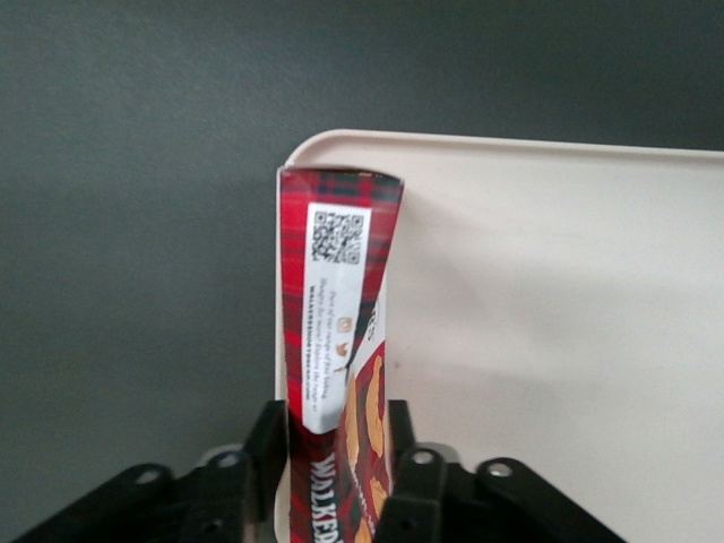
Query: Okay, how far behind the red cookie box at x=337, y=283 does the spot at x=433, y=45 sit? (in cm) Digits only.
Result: 8.9
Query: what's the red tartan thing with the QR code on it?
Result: It's a box of Walkers biscuits.
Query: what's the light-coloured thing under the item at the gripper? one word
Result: Tray
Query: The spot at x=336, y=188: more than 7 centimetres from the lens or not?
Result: Yes.
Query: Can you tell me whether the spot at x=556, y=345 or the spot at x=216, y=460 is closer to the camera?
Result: spot at x=216, y=460
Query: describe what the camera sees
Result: A black two-finger gripper is around a red tartan Walkers box at the corner of an off-white tray on a dark grey surface.
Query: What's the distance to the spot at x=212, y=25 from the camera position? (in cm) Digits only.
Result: 22.2
